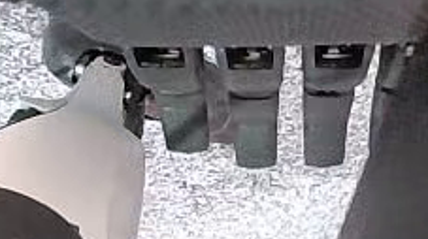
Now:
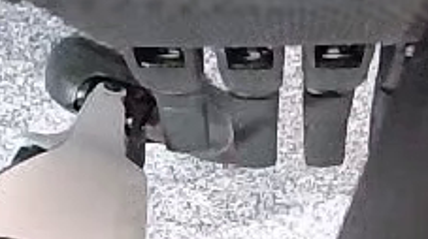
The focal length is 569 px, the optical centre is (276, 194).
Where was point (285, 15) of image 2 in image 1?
on the gripper
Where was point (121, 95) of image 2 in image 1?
[120, 69]
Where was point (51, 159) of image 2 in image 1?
[48, 121]
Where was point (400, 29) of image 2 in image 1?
on the gripper
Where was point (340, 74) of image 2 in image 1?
on the gripper
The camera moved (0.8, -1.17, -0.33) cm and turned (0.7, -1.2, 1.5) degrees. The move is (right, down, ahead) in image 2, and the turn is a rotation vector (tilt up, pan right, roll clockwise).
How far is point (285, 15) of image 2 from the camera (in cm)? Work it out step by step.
Same point in image 1: it moves with the camera, so can't triangulate
Depth ≈ 7.2 cm
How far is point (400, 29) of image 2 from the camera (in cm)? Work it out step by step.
Same point in image 1: it moves with the camera, so can't triangulate
Depth ≈ 7.3 cm
